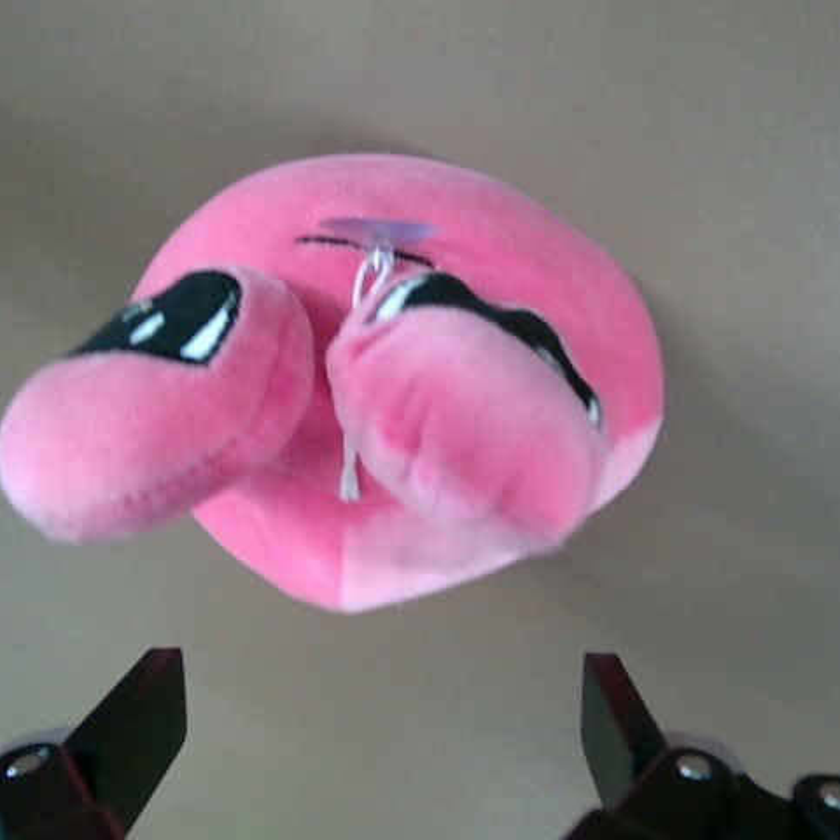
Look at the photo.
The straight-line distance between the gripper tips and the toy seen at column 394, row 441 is 7.8 cm.
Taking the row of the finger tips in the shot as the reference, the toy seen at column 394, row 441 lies above it.
